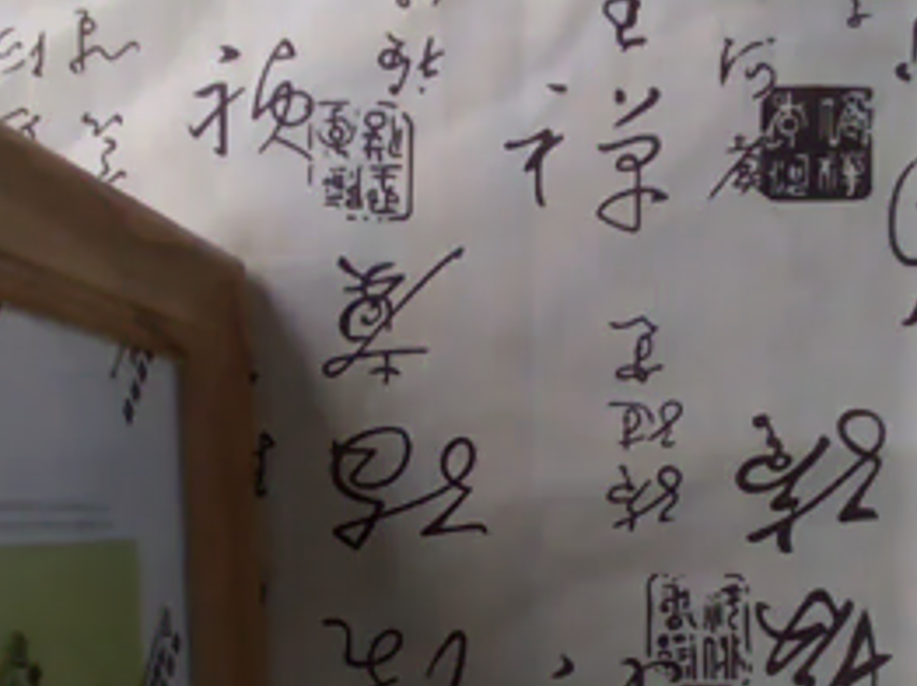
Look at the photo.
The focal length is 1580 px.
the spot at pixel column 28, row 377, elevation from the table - 6 in
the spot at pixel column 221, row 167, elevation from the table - 0 in
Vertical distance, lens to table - 17 in
